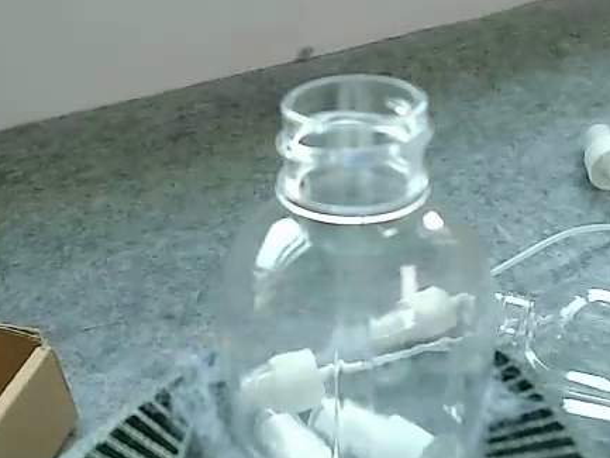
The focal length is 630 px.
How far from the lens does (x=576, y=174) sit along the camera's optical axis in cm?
34.7

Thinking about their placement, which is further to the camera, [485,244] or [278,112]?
[278,112]

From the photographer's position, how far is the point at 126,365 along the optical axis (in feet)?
0.819

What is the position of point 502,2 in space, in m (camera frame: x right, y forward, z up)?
(0.151, 0.518, 0.174)

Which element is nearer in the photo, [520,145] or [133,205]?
[133,205]

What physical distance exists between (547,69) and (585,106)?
51 millimetres

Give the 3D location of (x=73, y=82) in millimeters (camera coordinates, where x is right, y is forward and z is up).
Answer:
(-151, 413, 96)

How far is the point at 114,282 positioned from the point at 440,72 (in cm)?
26.8

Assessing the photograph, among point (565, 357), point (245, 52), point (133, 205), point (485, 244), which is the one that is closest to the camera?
point (565, 357)

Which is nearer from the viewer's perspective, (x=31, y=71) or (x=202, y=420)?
(x=202, y=420)

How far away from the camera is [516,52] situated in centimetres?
46.0

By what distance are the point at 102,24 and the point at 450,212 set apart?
0.807 feet

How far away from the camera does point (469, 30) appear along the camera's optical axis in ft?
1.613

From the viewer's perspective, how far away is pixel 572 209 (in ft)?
1.059

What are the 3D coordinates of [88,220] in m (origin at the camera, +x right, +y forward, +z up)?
(-0.114, 0.327, 0.005)

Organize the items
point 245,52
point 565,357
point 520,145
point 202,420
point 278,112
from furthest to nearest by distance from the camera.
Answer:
point 245,52 > point 278,112 > point 520,145 > point 565,357 > point 202,420

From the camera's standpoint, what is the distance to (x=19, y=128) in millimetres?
407

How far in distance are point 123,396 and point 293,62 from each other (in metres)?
0.299

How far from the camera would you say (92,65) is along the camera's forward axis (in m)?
0.412

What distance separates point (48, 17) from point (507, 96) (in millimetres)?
287

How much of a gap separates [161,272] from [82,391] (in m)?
0.072

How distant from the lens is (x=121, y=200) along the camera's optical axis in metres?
0.341

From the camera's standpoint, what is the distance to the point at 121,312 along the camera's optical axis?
27.3cm
